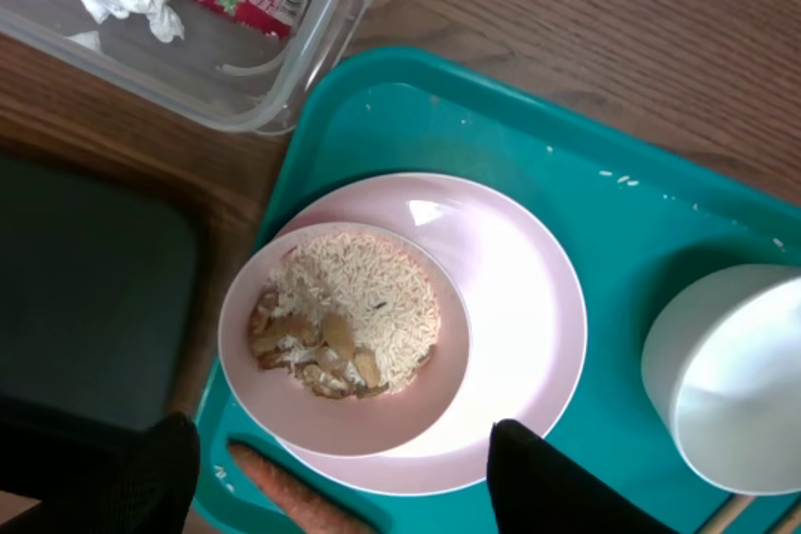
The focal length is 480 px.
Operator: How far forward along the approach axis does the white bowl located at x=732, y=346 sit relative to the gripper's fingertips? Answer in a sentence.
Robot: The approach depth from the fingertips to the white bowl located at x=732, y=346 is about 15.7 cm.
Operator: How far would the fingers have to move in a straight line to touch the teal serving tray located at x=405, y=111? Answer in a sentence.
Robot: Measured from the fingertips, the teal serving tray is 19.4 cm away.
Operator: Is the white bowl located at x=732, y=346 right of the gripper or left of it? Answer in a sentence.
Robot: From the hand's current position, the white bowl located at x=732, y=346 is to the right.
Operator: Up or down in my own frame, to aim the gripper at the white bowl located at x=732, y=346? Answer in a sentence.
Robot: In the end effector's frame, the vertical direction toward the white bowl located at x=732, y=346 is down.
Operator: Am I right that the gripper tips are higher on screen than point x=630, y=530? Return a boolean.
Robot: True.
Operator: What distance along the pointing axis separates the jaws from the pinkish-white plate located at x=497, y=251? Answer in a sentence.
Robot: Projected onto the approach axis, the distance from the fingertips to the pinkish-white plate comes to 16.5 cm.
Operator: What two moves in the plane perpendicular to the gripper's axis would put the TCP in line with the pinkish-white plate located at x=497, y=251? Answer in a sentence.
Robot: The sideways and vertical offset from the gripper's axis to the pinkish-white plate located at x=497, y=251 is 8.2 cm right and 3.3 cm down.
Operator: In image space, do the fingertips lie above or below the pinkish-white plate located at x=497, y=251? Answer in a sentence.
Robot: The fingertips appear below the pinkish-white plate located at x=497, y=251 in the photo.
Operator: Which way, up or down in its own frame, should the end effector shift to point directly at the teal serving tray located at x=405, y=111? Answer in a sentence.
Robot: In the gripper's own frame, pointing straight at the teal serving tray located at x=405, y=111 requires the gripper to move up.
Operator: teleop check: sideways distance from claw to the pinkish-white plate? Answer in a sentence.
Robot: For the fingers to line up with the pinkish-white plate, the hand should shift 8.2 cm right.
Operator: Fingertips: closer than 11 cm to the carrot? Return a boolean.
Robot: False
